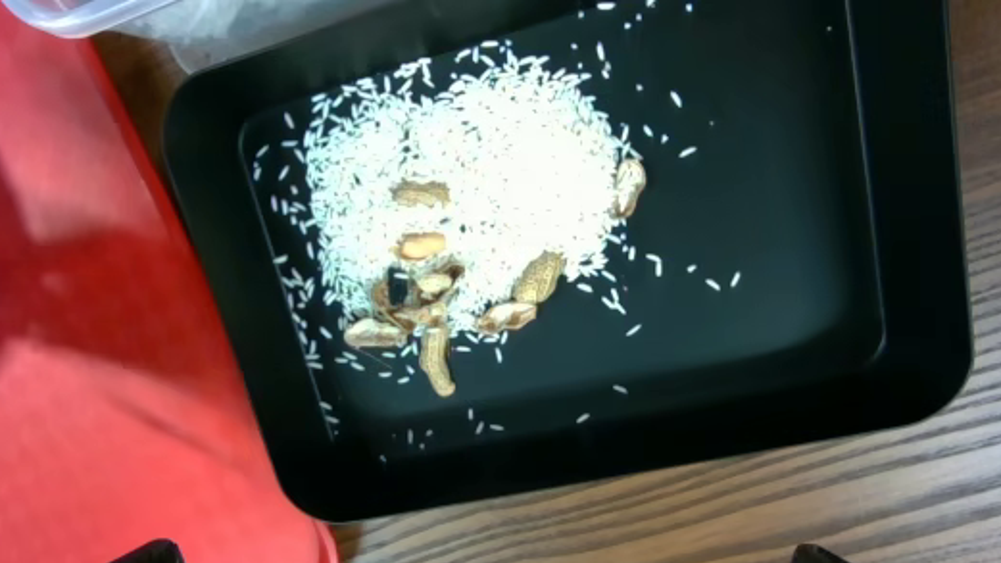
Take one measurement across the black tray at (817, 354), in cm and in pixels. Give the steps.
Actual span ≈ 27.5 cm
Opposite edges: (215, 288), (956, 165)
Span in the image = √((956 - 215)² + (288 - 165)²) = 751 px
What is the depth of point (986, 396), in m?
0.26
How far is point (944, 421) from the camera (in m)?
0.26
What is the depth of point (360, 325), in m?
0.28
